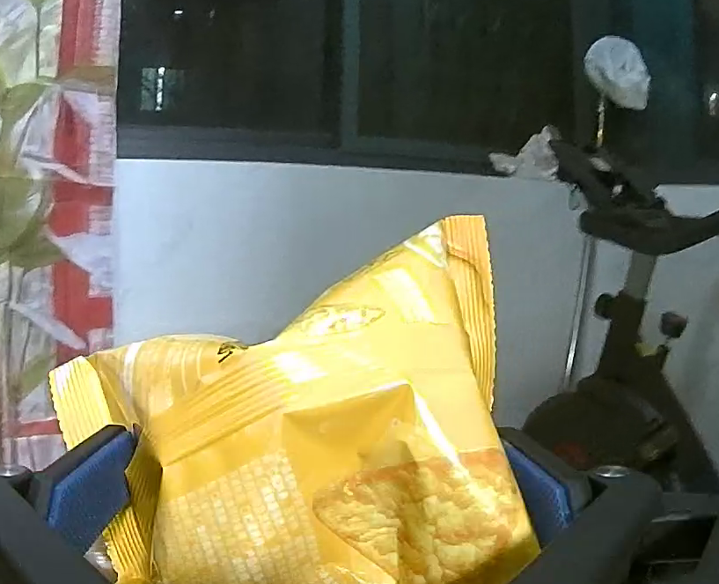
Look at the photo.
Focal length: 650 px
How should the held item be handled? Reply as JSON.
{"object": "yellow packet", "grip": "gentle", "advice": "Hold it lightly from both sides and avoid crushing or puncturing it."}
Which has the larger depth value, point column 377, row 234 or point column 99, row 469?
point column 377, row 234
In this picture, how far from the camera is point column 577, row 202 in m?
approx. 1.58 meters
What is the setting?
It is an indoor room with a pale wall, dark windows and an exercise bike.
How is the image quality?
Slightly soft, with glare on shiny areas
depth check: point column 656, row 304 beyond the puffy yellow foil chip bag at column 315, row 453?
yes
I'd like the distance from the camera to point column 258, row 336. Answer in m.
approx. 1.26 meters
